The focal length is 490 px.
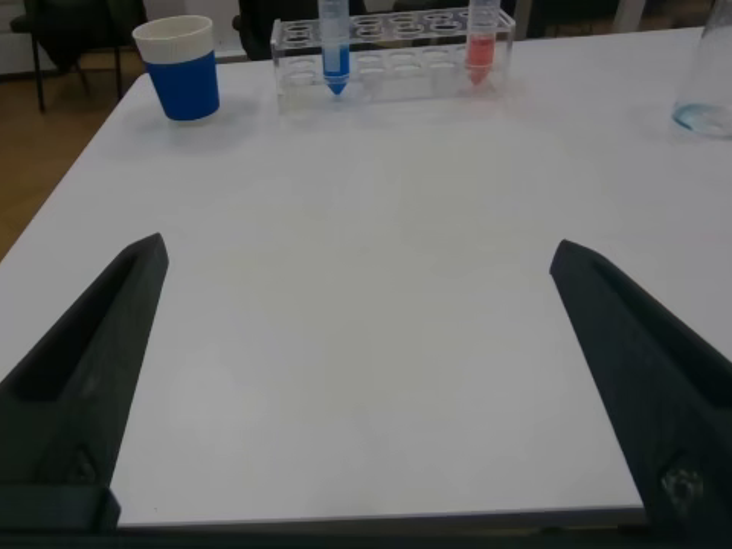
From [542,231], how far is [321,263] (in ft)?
0.520

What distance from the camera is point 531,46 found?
2.072 ft

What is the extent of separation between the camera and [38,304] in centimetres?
30.9

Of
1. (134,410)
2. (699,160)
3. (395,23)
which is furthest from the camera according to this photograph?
(395,23)

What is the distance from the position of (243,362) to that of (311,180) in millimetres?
190

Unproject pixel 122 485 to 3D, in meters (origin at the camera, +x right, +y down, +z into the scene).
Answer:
(-0.116, 0.101, 0.224)

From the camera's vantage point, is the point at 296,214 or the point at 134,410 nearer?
the point at 134,410

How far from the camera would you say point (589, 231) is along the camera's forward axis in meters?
0.361

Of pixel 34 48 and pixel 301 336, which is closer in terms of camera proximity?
pixel 301 336

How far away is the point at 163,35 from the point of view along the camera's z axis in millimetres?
476

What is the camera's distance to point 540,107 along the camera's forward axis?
19.95 inches

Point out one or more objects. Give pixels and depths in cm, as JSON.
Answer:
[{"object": "red-pigment tube", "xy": [482, 35], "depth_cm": 48.6}, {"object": "blue-pigment tube", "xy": [336, 37], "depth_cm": 47.3}]

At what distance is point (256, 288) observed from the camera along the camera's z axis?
32.0 centimetres

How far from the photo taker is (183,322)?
0.298 m

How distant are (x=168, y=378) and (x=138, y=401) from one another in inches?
0.79

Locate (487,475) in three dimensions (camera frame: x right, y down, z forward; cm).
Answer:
(5.5, 9.2, 23.2)

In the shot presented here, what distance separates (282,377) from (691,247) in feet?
0.927

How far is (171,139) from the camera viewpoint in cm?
47.2
